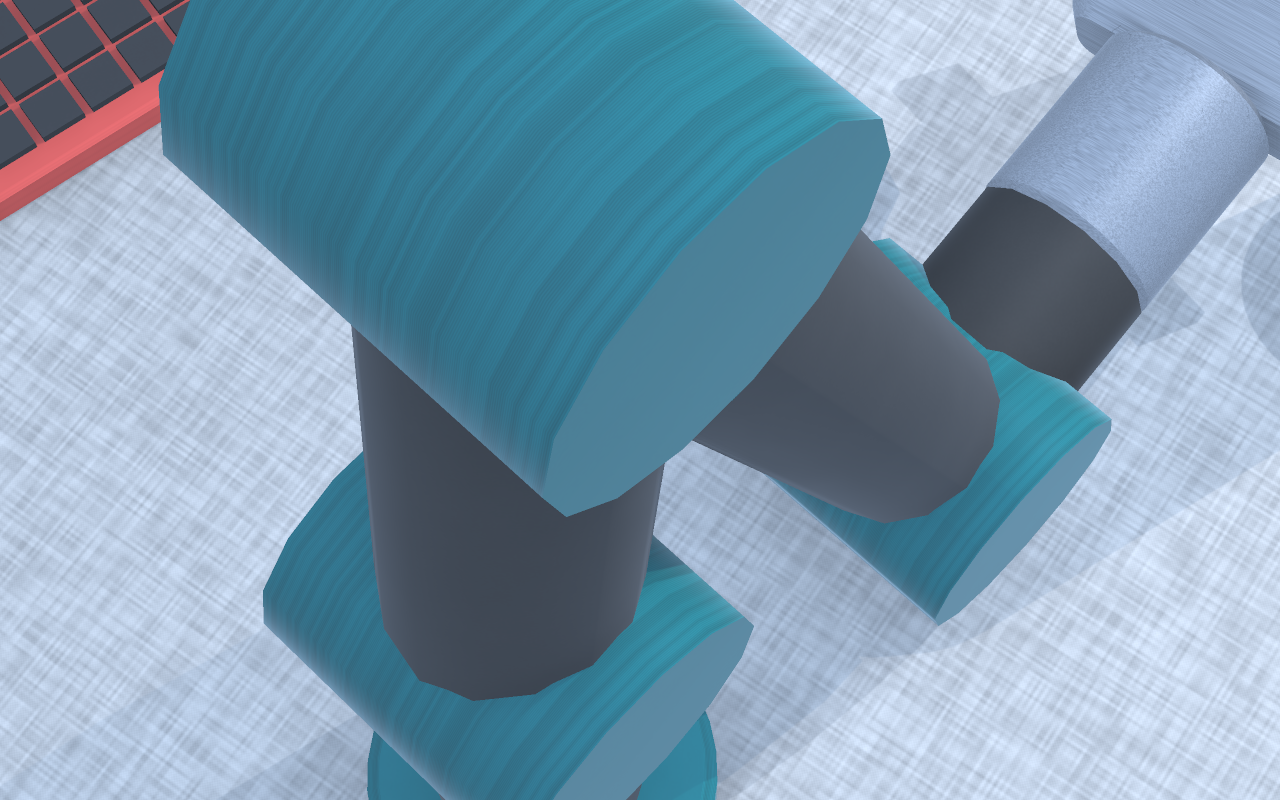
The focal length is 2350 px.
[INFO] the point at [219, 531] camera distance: 74.8 centimetres.
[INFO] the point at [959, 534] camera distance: 64.7 centimetres.
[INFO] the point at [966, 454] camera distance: 62.3 centimetres.
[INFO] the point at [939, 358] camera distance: 56.1 centimetres.
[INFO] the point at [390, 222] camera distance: 34.0 centimetres.
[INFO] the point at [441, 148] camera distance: 33.4 centimetres.
